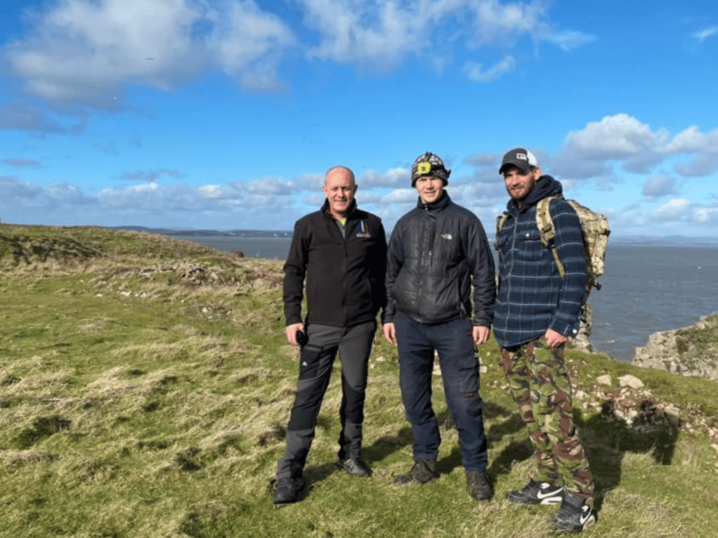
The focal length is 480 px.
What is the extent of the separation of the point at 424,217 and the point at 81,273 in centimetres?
2111

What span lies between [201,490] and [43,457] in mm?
2005

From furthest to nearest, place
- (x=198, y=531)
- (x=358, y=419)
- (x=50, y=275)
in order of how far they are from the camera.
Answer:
(x=50, y=275) > (x=358, y=419) > (x=198, y=531)

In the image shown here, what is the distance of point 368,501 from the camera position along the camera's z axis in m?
5.00

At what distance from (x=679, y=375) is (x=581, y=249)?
9.50 metres

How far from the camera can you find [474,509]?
15.8 ft

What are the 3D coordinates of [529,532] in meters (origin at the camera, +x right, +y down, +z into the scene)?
(1.55, 2.39, 4.31)

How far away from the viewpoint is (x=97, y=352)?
1040cm

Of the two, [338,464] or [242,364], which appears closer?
[338,464]

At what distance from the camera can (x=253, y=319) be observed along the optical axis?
1562 centimetres

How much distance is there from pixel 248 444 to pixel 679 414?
8.73 m

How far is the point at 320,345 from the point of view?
5.20m

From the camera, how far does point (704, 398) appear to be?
1004cm

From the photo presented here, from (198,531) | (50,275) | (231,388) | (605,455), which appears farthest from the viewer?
(50,275)

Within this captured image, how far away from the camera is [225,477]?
5464 mm

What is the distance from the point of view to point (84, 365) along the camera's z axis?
9449mm

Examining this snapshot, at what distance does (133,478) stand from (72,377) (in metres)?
4.15

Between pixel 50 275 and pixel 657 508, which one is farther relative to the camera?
pixel 50 275

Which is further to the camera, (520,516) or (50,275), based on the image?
(50,275)

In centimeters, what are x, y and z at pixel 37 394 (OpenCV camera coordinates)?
(-492, 193, 751)

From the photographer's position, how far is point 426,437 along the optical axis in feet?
17.8

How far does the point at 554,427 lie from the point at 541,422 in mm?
141

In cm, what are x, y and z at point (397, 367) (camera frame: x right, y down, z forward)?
(100, 250, 1214)
